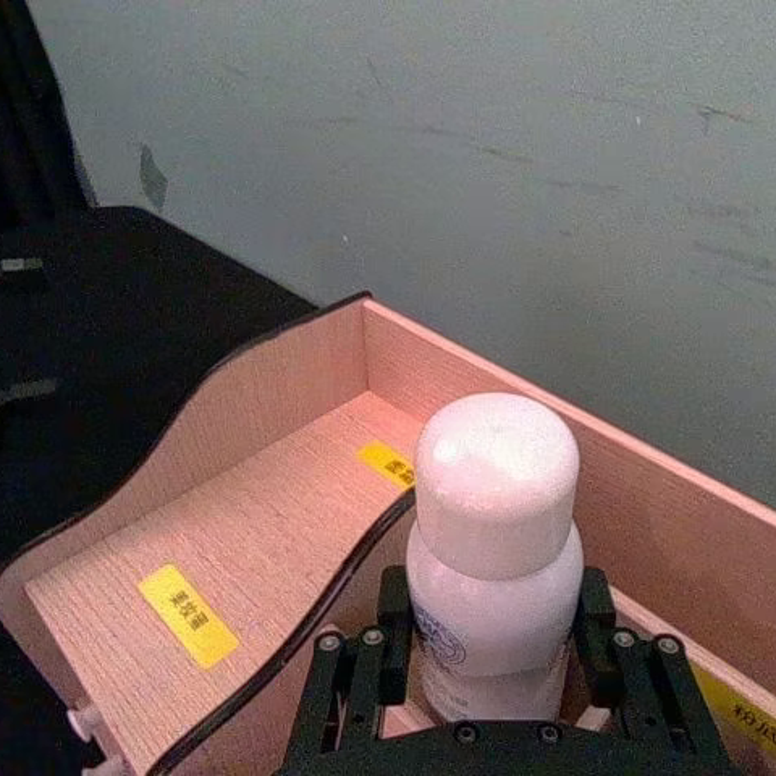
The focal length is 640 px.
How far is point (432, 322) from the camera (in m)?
0.482
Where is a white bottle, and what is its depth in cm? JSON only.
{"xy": [495, 556], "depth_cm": 12.6}
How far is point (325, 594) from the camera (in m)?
0.204
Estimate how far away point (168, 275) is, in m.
0.619
